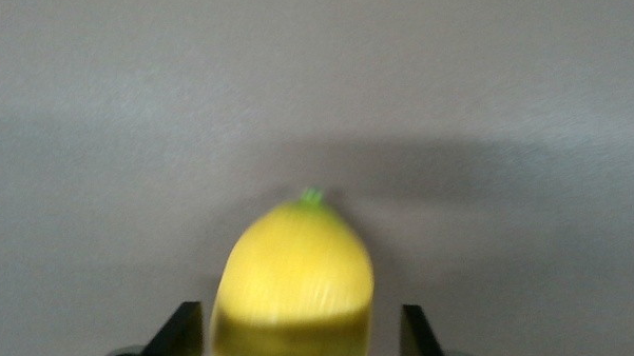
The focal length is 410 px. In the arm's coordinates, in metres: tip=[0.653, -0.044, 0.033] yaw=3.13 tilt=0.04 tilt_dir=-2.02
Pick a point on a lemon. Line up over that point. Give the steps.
Lemon: pixel (293, 312)
Going straight down, the gripper lands at: (301, 330)
Error right in the image ≈ -0.001 m
Error up in the image ≈ 0.014 m
Image right, in the arm's axes = (cos(yaw), sin(yaw)) = (cos(3.13), sin(3.13)) = (-1.000, 0.012)
Image up, in the arm's axes = (-sin(yaw), cos(yaw)) = (-0.012, -1.000)
Move = error right × image right + error up × image up = -0.001 × (-1.000, 0.012) + 0.014 × (-0.012, -1.000) = (0.001, -0.014) m
New position = tip + move = (0.653, -0.044) + (0.001, -0.014) = (0.654, -0.058) m
Length of the move = √(0.001² + (-0.014)²) = 0.014 m
Lined up already (within 0.02 m)? 0.014 < 0.02, so yes
